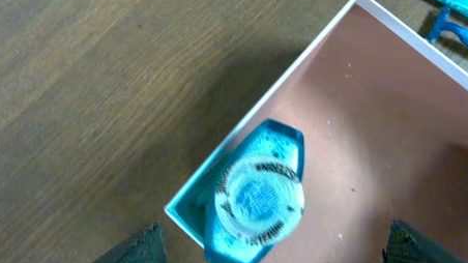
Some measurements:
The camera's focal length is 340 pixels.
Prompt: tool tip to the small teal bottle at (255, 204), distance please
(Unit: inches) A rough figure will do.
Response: 1

